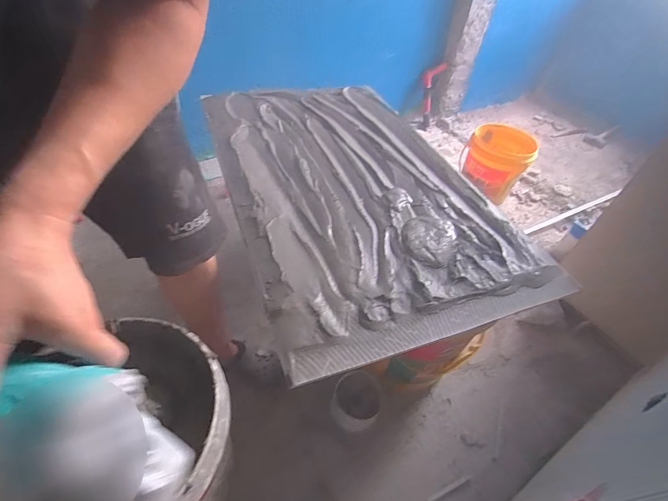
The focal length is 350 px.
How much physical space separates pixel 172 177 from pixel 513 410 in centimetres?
91.5

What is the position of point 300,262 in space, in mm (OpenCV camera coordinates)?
(-62, 21, 650)

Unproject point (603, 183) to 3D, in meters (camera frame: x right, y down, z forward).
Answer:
(1.143, -0.284, 1.503)

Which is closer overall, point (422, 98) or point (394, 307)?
point (394, 307)

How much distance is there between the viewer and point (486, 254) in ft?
2.364

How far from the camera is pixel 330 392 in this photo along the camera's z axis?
2.616 ft

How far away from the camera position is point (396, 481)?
0.723 metres

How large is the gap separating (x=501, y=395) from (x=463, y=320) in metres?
0.413

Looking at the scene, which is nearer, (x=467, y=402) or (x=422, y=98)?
(x=467, y=402)

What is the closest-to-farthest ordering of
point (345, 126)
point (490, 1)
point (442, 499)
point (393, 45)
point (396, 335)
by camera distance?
point (396, 335) → point (442, 499) → point (345, 126) → point (490, 1) → point (393, 45)

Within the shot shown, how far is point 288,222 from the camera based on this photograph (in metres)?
0.733

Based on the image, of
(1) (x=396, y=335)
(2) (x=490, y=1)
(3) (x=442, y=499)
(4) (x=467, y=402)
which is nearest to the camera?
(1) (x=396, y=335)

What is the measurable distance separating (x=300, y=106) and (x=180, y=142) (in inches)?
25.37

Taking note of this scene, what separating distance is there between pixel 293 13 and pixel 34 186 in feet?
5.839

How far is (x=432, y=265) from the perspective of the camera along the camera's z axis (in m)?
0.685

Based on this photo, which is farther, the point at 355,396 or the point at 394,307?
the point at 355,396

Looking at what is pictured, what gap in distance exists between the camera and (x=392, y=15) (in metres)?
1.595

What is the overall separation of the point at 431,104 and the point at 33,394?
184.1 centimetres

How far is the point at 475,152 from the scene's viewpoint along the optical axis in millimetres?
1388

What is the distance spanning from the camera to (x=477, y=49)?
1564 millimetres

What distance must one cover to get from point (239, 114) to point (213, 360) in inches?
29.88

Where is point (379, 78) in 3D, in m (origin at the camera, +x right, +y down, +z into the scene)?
(0.220, -0.827, 1.703)

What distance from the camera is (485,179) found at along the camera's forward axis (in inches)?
53.21
